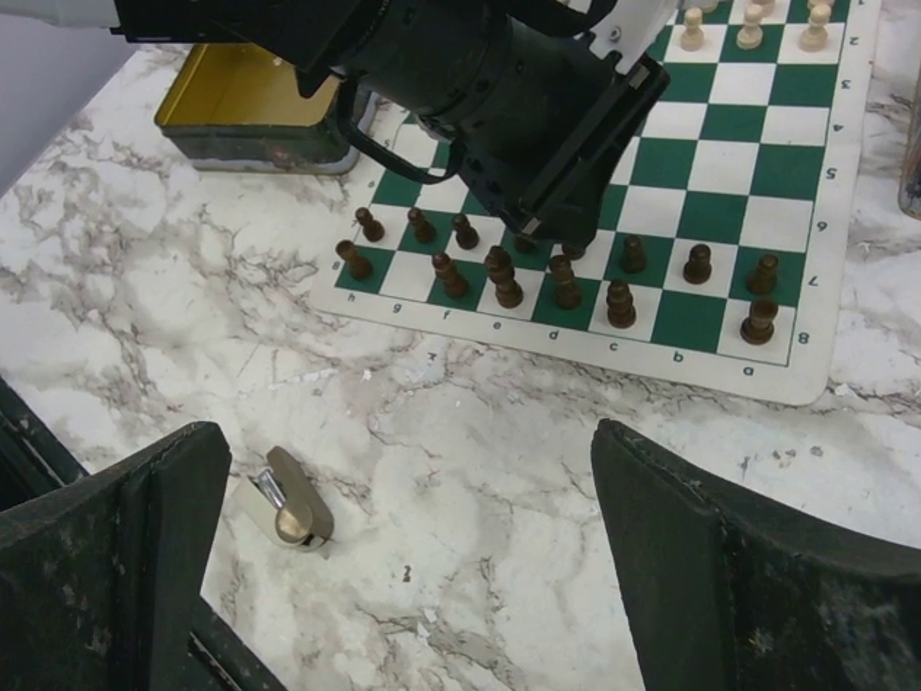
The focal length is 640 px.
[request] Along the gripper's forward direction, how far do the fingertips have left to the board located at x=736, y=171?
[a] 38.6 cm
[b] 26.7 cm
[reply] b
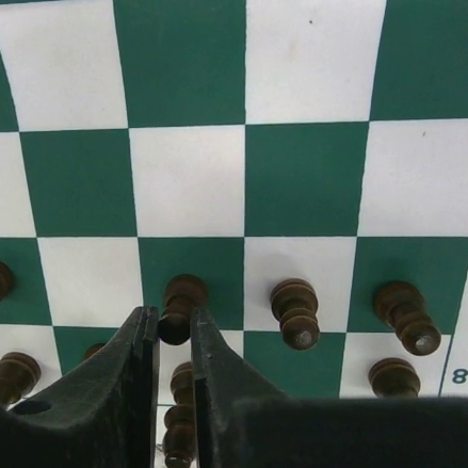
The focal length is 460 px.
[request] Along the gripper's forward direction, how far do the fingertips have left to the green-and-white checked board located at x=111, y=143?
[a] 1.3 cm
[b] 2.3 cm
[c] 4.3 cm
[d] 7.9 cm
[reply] c
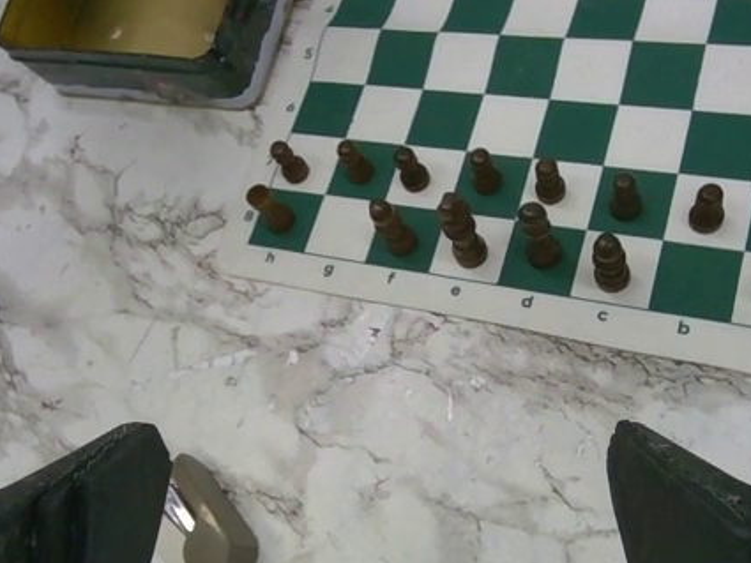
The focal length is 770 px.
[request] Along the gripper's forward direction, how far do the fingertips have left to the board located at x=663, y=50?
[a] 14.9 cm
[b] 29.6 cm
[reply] b
